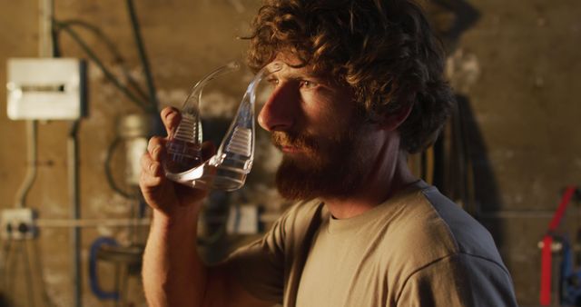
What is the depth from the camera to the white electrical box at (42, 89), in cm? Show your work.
Edges: (6, 88), (87, 88)
True size across the view ≈ 36.1 cm
Apparent size = 87 − 6 = 81 px
Focal length ≈ 540 px
Distance = focal length × true size ÷ apparent size = 540 × 36.1 ÷ 81 = 240.7 cm
